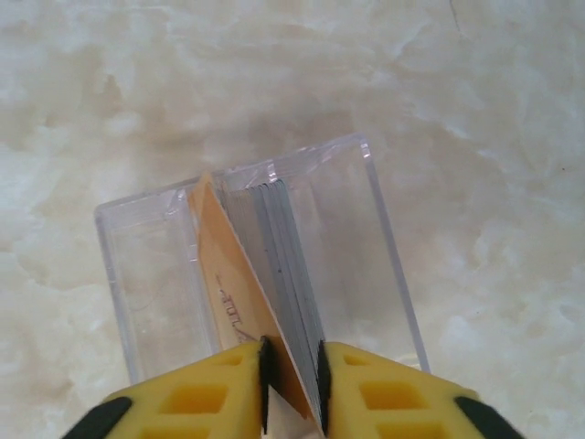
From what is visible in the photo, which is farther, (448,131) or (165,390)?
(448,131)

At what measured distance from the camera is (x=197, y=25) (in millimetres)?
191

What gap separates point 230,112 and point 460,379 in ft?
0.593

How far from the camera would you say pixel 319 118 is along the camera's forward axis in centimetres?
19.1

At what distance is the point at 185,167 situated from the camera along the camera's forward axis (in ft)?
0.596

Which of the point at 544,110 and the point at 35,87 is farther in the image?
the point at 544,110

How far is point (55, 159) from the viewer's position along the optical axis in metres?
0.177

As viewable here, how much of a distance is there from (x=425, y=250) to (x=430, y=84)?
0.092 m

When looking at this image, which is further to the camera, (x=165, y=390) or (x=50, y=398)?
(x=50, y=398)

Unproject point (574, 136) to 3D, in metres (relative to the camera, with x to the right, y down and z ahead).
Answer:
(0.160, -0.049, 0.202)

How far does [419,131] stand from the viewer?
7.67 inches

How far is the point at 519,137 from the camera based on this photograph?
20.0cm

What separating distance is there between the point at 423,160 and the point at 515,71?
7.9 centimetres

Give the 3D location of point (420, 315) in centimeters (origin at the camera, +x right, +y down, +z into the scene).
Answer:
(6.5, 4.7, 18.4)

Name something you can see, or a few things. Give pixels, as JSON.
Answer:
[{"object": "upright credit cards", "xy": [260, 274]}]

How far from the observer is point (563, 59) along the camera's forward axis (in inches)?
8.16

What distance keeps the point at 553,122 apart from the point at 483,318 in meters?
0.119

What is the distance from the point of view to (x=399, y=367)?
75mm
